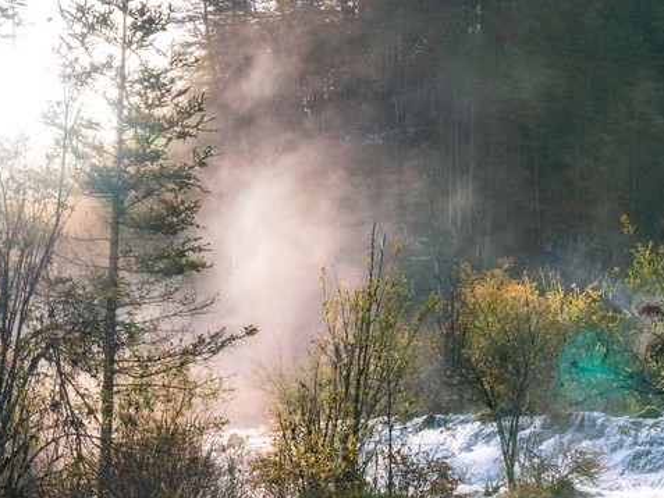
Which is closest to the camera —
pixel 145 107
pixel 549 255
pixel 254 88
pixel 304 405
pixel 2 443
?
pixel 2 443

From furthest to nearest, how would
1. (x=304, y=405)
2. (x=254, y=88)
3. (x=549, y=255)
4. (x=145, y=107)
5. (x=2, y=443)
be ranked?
1. (x=254, y=88)
2. (x=549, y=255)
3. (x=145, y=107)
4. (x=304, y=405)
5. (x=2, y=443)

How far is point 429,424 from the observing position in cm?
3100

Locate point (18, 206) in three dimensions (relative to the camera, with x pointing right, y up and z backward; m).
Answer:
(-4.14, 0.57, -11.35)

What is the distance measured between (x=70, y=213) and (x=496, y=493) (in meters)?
11.9

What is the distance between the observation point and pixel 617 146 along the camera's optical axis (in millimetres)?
58188

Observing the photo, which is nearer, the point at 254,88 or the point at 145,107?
the point at 145,107

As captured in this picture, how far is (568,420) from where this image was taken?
27566mm

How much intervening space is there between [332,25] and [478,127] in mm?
14357

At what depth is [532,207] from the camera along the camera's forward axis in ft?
194

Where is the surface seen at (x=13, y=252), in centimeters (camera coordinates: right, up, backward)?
(-442, -4, -1193)

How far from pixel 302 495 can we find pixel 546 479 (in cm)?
683

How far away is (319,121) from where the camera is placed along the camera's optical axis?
67.8 m

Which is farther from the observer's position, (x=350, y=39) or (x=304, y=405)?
(x=350, y=39)

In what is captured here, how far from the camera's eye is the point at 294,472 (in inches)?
594

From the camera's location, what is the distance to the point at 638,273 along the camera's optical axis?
38.8ft

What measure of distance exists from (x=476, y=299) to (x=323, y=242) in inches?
1230

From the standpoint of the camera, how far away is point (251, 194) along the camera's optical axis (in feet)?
214

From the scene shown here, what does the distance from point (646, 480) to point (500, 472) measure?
4054 millimetres

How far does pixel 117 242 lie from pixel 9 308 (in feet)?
41.5

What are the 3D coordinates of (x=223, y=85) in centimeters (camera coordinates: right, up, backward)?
(-839, 1264, -6640)

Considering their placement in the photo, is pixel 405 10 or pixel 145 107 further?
pixel 405 10

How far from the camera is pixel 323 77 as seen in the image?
6886 cm
